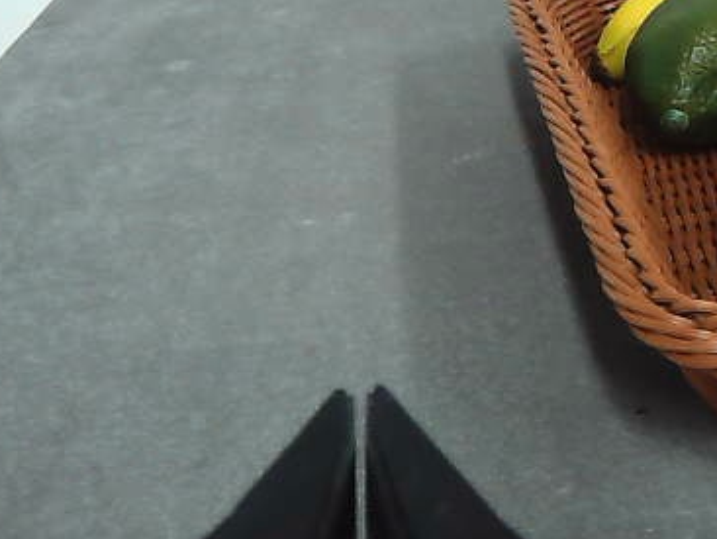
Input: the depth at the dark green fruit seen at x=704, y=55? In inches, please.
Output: Roughly 12.8 in.
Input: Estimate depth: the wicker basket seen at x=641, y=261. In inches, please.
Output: Roughly 9.0 in.
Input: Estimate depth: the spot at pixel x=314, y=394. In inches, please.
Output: It's roughly 11.6 in from the lens.
